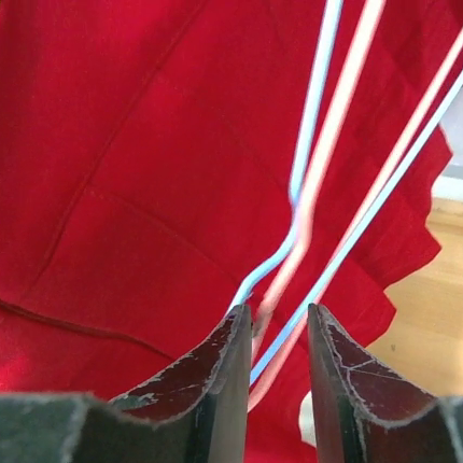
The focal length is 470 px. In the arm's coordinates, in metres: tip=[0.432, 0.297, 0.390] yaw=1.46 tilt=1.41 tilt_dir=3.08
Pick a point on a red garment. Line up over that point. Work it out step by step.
Red garment: pixel (81, 177)
Where the gripper would land: (384, 454)
Gap right in the image ≈ -0.046 m
Gap up in the image ≈ 0.028 m
Image right, in the arm's axes = (cos(yaw), sin(yaw)) = (cos(1.46), sin(1.46)) = (0.111, 0.994)
Image up, in the arm's axes = (-sin(yaw), cos(yaw)) = (-0.994, 0.111)
Move = gap right × image right + gap up × image up = -0.046 × (0.111, 0.994) + 0.028 × (-0.994, 0.111) = (-0.033, -0.043) m
New position = tip + move = (0.432, 0.297) + (-0.033, -0.043) = (0.399, 0.254) m
Length of the move = √((-0.033)² + (-0.043)²) = 0.054 m
Already lined up (within 0.02 m)? 0.054 ≥ 0.02, so no
